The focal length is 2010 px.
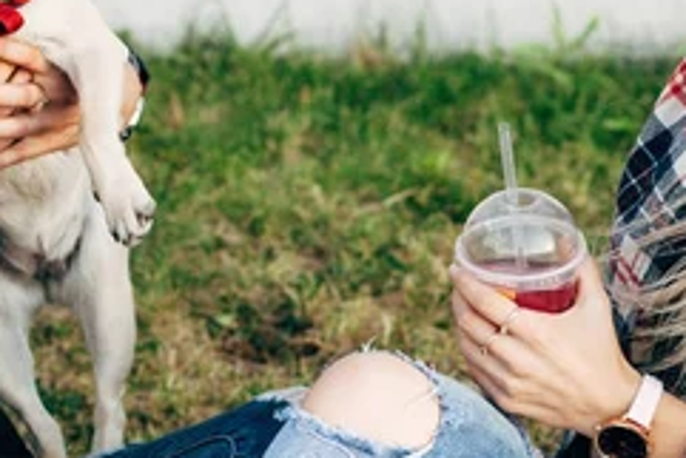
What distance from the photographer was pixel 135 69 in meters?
3.09

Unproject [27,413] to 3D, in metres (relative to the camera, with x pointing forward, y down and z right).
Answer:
(3.35, 0.31, -0.53)

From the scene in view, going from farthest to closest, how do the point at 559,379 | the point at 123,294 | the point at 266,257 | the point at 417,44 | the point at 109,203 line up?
the point at 417,44
the point at 266,257
the point at 123,294
the point at 109,203
the point at 559,379

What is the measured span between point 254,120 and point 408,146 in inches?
14.8

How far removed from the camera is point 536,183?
439 cm

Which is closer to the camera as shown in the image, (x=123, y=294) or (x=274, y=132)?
(x=123, y=294)

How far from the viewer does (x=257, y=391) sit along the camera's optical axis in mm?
3773

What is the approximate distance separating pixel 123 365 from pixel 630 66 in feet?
6.49

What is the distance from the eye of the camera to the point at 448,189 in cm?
439

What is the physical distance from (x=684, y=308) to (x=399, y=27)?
2.63 m

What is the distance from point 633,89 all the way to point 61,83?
213 cm

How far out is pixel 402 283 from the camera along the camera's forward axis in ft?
13.4

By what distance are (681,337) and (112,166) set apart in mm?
855

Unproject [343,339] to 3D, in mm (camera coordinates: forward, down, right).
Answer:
(3925, 217, 0)

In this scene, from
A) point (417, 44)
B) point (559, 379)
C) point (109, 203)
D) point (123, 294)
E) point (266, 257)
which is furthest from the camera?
point (417, 44)

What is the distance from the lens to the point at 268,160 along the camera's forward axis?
179 inches

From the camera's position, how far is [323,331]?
3956mm

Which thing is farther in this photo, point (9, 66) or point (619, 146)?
point (619, 146)

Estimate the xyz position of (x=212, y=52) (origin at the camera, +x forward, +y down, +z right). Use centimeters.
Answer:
(498, -44, -32)

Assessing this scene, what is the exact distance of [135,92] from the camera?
3064 millimetres

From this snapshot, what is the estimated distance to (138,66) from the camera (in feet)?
10.2

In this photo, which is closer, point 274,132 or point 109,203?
point 109,203

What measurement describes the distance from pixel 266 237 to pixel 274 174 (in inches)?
10.1
